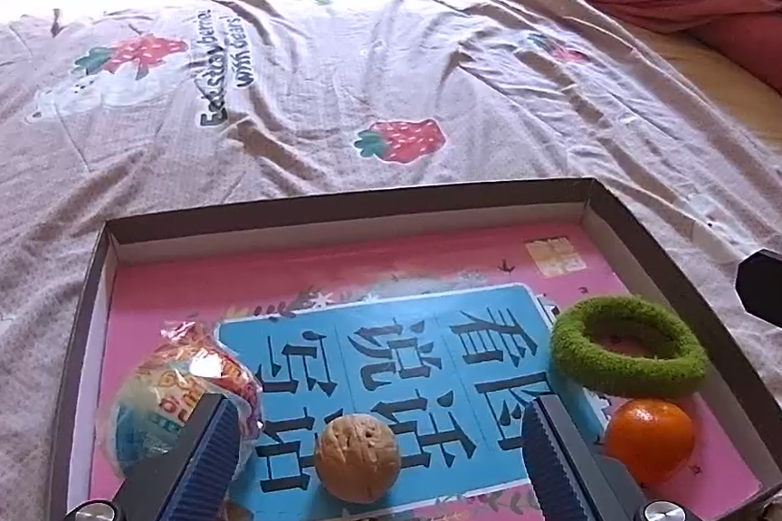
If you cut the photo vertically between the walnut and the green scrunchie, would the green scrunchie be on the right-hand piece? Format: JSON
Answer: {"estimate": "yes"}
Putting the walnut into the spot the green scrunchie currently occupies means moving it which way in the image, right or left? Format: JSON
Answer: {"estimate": "right"}
